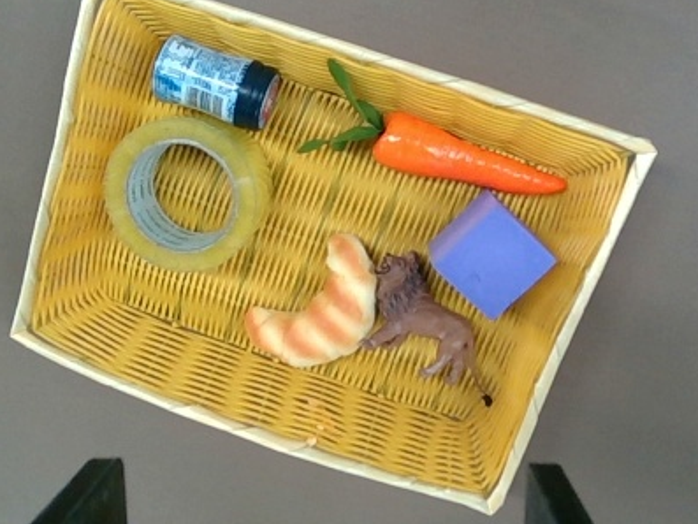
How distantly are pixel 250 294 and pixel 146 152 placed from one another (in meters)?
0.140

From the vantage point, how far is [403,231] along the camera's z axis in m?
0.525

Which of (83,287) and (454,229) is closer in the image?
(454,229)

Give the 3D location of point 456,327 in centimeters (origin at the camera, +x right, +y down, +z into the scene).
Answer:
(8.1, 4.9, 51.3)

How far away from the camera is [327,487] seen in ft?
1.940

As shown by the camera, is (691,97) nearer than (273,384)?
Yes

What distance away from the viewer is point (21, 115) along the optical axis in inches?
21.23

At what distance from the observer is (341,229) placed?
53.1cm

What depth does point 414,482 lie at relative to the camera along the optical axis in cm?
50.1

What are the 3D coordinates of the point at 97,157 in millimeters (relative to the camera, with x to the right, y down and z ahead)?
(-187, -79, 512)

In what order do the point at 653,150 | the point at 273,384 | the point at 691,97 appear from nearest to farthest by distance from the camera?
the point at 653,150 < the point at 691,97 < the point at 273,384

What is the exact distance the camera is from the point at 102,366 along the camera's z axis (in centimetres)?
52.1

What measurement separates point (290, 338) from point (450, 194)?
6.48 inches

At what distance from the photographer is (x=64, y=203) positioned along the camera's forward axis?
1.649 feet

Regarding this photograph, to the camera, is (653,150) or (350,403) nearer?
(653,150)

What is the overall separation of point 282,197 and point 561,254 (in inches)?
8.48

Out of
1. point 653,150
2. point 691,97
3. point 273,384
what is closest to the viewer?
point 653,150

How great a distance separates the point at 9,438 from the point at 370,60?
18.02 inches

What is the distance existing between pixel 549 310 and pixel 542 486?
36.6 centimetres

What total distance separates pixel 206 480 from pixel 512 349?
289 millimetres

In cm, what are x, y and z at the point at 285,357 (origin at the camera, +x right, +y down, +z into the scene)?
(-4.8, 7.4, 53.3)

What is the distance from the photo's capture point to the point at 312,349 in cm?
52.4

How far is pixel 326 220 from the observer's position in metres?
0.531
